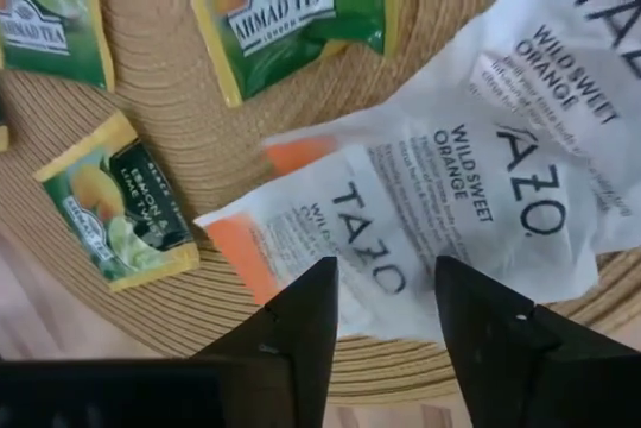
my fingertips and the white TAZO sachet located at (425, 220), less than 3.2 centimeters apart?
Yes

